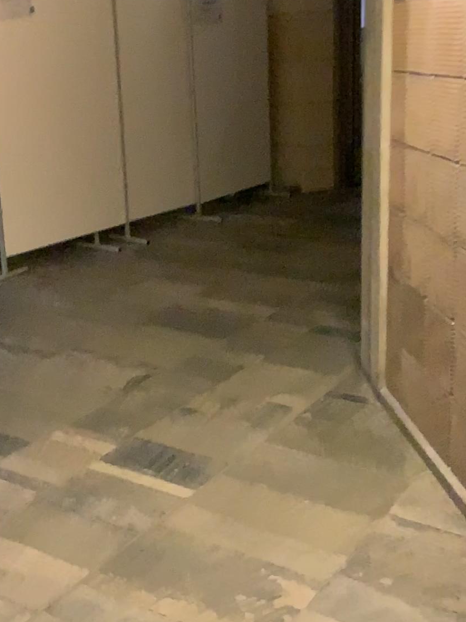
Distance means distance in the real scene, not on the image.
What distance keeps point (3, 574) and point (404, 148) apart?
196cm

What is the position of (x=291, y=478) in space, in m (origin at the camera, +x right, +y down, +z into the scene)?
(0.20, 0.56, 3.04)

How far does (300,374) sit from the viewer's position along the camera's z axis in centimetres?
391

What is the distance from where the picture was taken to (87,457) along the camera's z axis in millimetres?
3209

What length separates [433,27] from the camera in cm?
283

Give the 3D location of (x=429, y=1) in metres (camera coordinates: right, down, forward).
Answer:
(0.64, -1.00, 2.85)

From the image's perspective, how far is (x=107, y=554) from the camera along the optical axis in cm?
263

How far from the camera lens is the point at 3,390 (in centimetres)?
380

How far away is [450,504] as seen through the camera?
2852mm

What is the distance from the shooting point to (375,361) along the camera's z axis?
12.2 ft

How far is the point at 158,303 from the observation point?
16.1 ft

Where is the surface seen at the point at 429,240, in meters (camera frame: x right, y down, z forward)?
(0.67, -0.24, 3.04)

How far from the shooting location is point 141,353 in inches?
165
